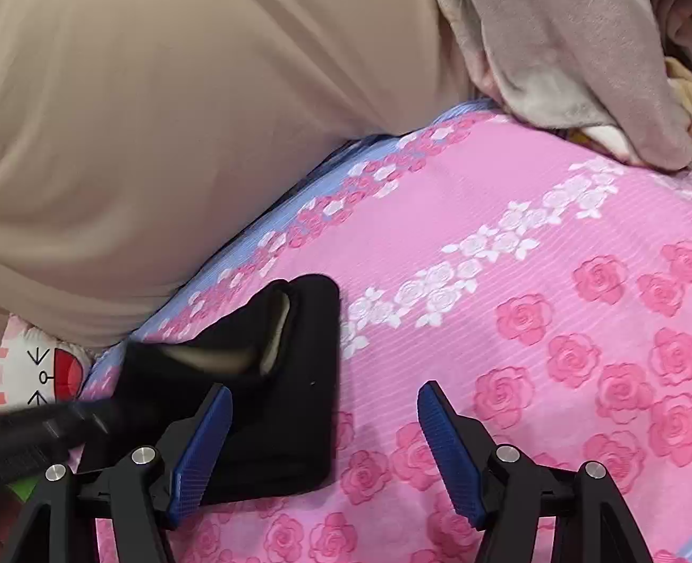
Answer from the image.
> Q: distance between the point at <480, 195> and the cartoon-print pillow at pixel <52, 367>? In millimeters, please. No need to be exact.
1138 mm
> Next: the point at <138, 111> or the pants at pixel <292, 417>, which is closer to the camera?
the pants at pixel <292, 417>
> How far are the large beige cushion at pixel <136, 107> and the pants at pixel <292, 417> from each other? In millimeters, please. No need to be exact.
497 mm
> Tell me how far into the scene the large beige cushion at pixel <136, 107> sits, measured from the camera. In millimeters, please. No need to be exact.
380 mm
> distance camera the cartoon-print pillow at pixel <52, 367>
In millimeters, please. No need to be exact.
675 mm
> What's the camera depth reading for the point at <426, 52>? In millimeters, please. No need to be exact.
413 mm
